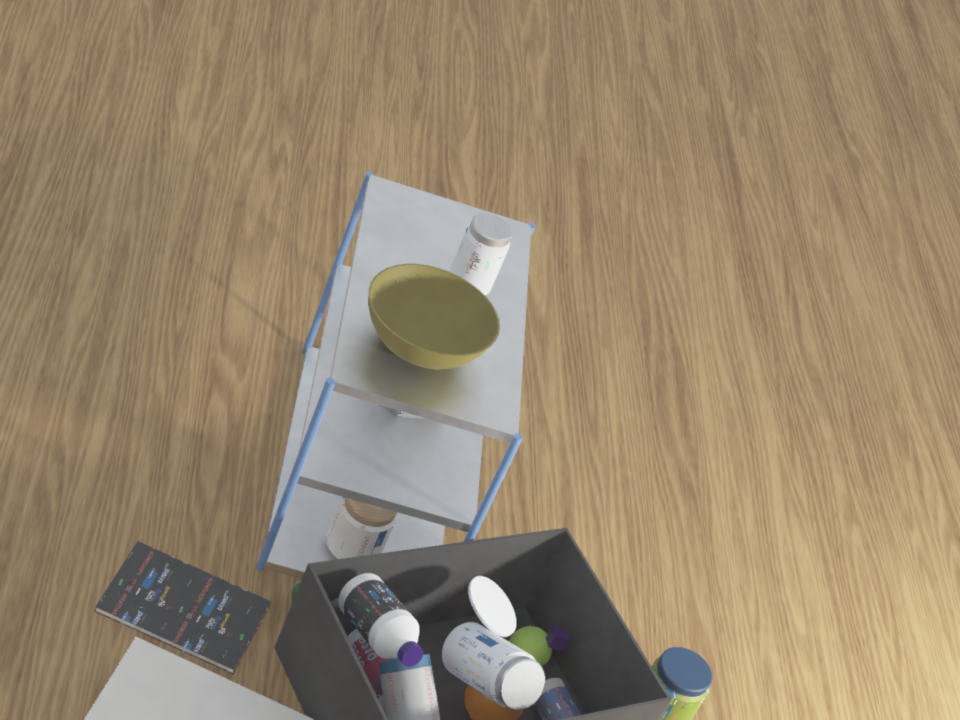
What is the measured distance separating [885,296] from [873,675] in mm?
1045

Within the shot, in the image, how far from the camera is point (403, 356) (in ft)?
7.673

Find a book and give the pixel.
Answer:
(183,607)

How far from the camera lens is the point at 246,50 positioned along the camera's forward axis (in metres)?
3.496

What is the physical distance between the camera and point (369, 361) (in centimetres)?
235.7

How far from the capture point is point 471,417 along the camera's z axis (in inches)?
92.17

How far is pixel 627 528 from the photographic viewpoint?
2.834 meters

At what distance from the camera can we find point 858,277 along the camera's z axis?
11.869 ft

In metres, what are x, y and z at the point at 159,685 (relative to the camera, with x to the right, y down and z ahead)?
(-0.400, 0.406, 2.277)

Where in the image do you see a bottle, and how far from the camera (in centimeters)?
[381,619], 227.6 centimeters

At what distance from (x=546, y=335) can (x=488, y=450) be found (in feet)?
1.130

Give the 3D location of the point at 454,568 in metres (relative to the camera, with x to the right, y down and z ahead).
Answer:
(-0.035, 0.282, 2.472)

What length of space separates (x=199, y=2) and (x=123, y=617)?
1588mm

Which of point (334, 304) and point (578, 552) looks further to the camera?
point (334, 304)

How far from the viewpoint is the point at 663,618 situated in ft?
8.894

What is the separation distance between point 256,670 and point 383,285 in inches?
20.90

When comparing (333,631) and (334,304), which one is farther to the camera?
(334,304)

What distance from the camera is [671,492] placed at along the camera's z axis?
2934 millimetres

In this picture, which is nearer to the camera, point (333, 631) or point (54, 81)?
point (333, 631)
